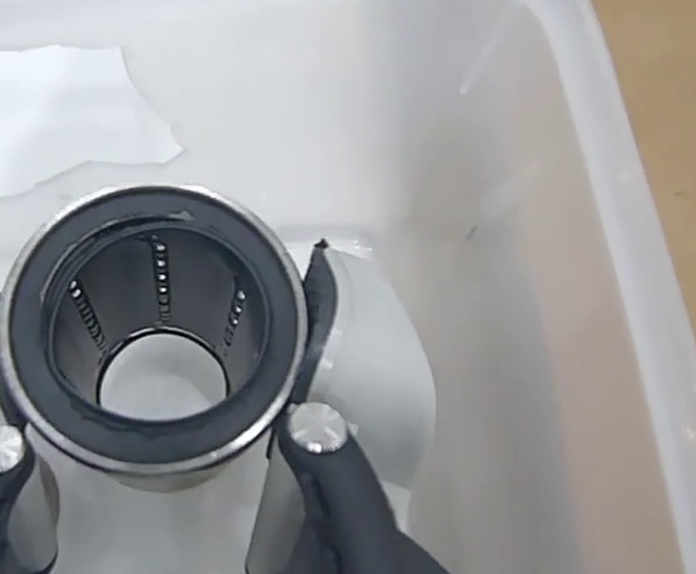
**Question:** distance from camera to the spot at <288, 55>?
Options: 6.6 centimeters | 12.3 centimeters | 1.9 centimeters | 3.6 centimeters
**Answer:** 12.3 centimeters

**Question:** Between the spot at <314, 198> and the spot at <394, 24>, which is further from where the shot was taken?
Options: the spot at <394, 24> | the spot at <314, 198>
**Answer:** the spot at <314, 198>

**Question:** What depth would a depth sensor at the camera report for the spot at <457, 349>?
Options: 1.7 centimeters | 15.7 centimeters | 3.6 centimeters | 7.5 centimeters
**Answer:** 15.7 centimeters

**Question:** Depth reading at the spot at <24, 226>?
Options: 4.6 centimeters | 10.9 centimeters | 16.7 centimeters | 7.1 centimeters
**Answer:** 16.7 centimeters

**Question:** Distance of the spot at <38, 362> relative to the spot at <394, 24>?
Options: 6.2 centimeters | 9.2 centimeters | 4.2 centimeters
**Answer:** 9.2 centimeters

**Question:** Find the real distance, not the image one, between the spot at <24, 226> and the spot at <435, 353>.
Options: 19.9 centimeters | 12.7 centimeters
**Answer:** 12.7 centimeters

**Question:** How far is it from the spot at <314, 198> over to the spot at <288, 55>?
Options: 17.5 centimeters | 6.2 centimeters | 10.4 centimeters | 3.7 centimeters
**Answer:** 6.2 centimeters

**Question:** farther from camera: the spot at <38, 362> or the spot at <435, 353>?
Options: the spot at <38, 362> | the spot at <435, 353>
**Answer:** the spot at <435, 353>

